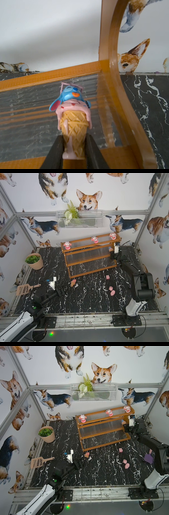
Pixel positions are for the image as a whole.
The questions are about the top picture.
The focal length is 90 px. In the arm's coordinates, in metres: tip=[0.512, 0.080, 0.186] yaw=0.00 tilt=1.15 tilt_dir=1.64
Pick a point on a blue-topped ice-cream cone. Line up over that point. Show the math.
Blue-topped ice-cream cone: pixel (74, 117)
Where the gripper would land: (75, 139)
Gap right in the picture: about 0.000 m
Gap up in the picture: about 0.015 m
Picture right, in the arm's axes = (cos(yaw), sin(yaw)) = (cos(0.00), sin(0.00)) = (1.000, 0.000)
Picture up, in the arm's axes = (-sin(yaw), cos(yaw)) = (0.000, 1.000)
Move = gap right * picture right + gap up * picture up = 0.000 * (1.000, 0.000) + 0.015 * (0.000, 1.000) = (0.000, 0.015) m
Target = tip + move = (0.512, 0.080) + (0.000, 0.015) = (0.512, 0.095) m
Length of the move = sqrt(0.000^2 + 0.015^2) = 0.015 m
Lined up before the move (within 0.02 m)? 0.015 < 0.02, so yes
